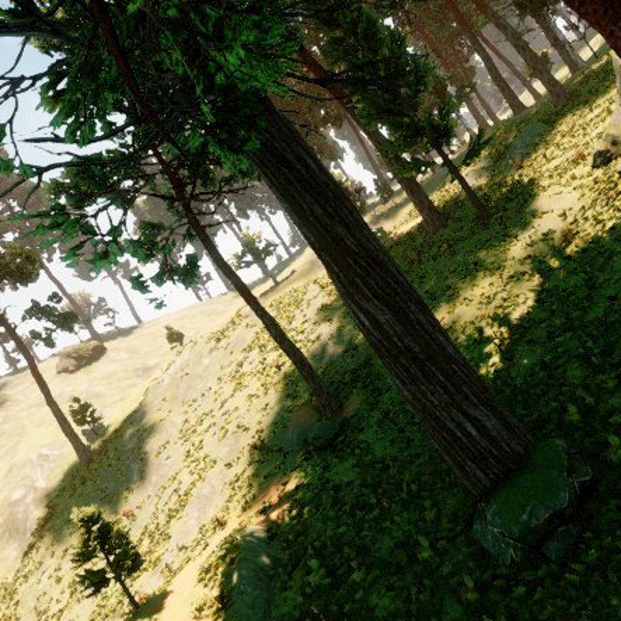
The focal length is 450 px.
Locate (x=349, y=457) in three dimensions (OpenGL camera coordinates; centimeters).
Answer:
(146, -497, -1605)

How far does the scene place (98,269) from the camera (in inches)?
221

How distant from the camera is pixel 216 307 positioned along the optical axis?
71.9 m

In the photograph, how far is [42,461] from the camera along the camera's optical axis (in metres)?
38.0

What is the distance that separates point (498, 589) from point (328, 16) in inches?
931

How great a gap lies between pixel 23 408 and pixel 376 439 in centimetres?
4767

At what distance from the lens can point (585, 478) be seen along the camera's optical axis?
30.2 feet

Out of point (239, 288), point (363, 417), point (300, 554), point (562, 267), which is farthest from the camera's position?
point (239, 288)

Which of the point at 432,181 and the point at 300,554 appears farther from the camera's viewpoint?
the point at 432,181

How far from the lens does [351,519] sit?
13539mm

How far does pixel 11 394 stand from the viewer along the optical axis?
55558mm

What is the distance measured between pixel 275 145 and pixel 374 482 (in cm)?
1040

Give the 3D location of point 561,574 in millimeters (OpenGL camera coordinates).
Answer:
(4909, -5059, -8789)

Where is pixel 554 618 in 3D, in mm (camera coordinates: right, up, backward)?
(4462, -5527, -8309)

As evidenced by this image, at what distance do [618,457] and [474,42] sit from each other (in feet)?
134

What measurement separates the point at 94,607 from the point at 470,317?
2257 cm

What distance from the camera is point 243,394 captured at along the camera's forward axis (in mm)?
27224

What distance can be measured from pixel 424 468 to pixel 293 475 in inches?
246

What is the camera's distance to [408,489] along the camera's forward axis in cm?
1329

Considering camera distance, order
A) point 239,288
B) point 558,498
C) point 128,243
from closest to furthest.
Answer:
point 558,498 → point 239,288 → point 128,243

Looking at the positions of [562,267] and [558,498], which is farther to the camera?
[562,267]

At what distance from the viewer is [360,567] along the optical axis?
11898mm

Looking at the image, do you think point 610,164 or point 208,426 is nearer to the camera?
point 610,164
